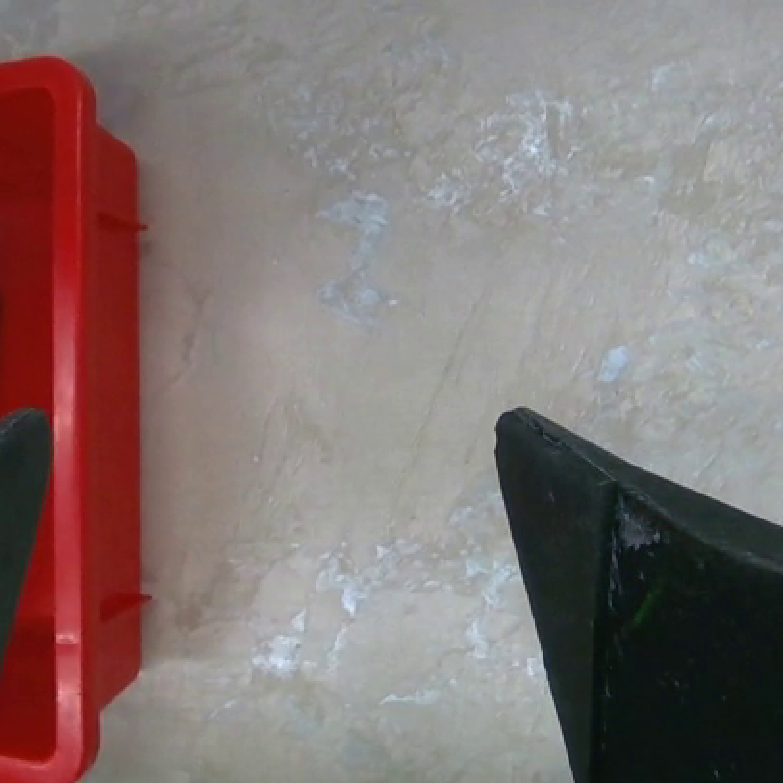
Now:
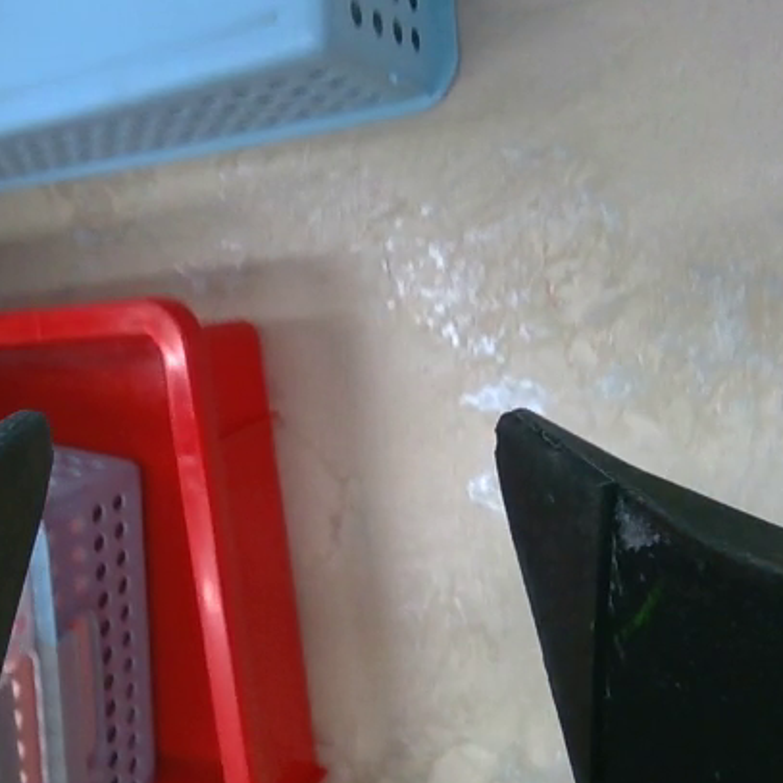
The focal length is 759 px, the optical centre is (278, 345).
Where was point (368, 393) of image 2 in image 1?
[232, 214]
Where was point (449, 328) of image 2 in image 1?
[309, 151]
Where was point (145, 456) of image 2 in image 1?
[4, 290]
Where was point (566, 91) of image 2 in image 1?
out of view
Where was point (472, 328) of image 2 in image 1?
[329, 151]
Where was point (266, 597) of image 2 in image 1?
[114, 392]
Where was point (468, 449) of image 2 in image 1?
[319, 256]
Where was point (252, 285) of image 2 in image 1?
[136, 121]
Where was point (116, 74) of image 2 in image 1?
out of view
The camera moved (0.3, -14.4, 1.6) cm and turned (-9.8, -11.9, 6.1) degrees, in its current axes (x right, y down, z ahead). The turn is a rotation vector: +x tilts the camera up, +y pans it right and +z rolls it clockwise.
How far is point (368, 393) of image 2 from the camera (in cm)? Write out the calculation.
Same point in image 1: (232, 214)
Lens distortion: small
With the camera's turn undone = (232, 214) rotated by (9.8, 11.9, -6.1) degrees = (370, 71)
Shift in y = 71 - 393 = -322 px
Pixels from centre = 71 - 345 = -274 px
Depth = (focal length × move down - pixels from centre × move ahead) / shift = (759 × (-14.4) - (-274) × 1.6) / (-322) = (-10929.6 - (-438.4)) / (-322) = -10491.2 / (-322) = 32.6 cm
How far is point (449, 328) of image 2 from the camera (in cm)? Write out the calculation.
Same point in image 1: (309, 151)
Lens distortion: small
With the camera's turn undone = (309, 151) rotated by (9.8, 11.9, -6.1) degrees = (447, -15)
Shift in y = -15 - 328 = -343 px
Pixels from centre = -15 - 345 = -360 px
Depth = (focal length × move down - pixels from centre × move ahead) / shift = (759 × (-14.4) - (-360) × 1.6) / (-343) = (-10929.6 - (-576)) / (-343) = -10353.6 / (-343) = 30.2 cm
